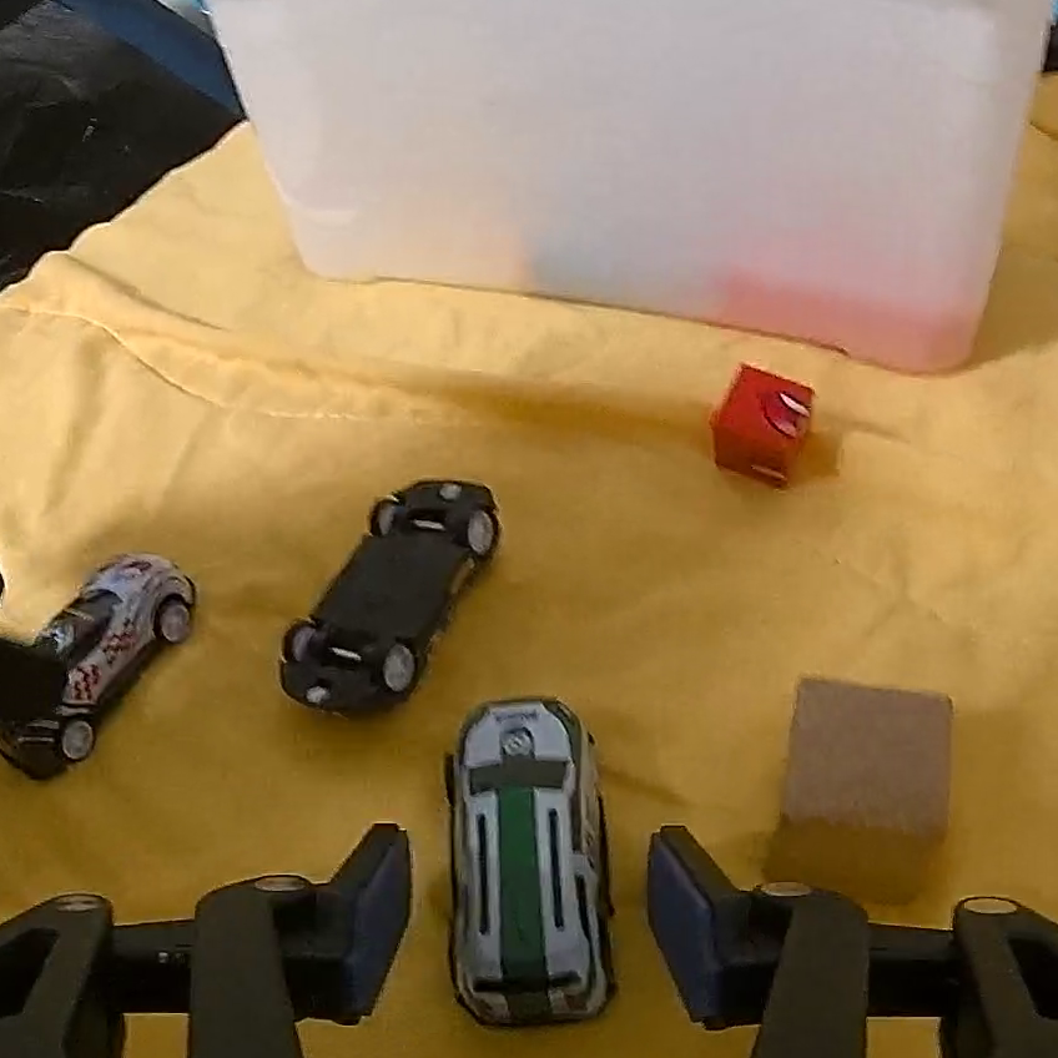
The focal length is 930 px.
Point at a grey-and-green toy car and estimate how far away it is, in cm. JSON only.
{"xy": [530, 865], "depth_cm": 15.1}
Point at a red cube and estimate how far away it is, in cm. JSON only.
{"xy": [761, 422], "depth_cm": 21.8}
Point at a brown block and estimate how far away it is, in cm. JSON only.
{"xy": [867, 784], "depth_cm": 14.9}
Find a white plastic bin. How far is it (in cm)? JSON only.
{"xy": [643, 79], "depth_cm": 21.2}
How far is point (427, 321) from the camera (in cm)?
29.2
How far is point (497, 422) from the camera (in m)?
0.256
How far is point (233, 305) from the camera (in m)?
0.315
